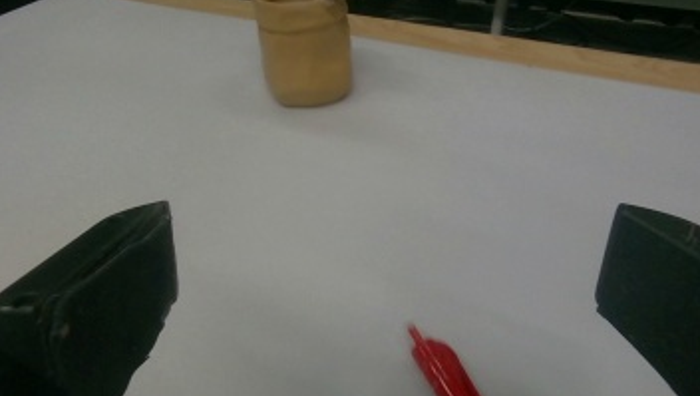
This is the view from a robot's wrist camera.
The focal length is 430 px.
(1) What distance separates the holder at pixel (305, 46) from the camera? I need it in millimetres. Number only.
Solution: 302
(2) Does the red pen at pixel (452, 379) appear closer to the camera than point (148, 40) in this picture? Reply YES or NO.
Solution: YES
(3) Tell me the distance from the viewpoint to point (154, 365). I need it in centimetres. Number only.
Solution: 18.9
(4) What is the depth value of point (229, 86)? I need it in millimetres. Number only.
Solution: 366
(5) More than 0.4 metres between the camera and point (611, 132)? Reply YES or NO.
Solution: NO
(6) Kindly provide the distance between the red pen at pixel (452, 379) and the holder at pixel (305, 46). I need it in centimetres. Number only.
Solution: 23.2
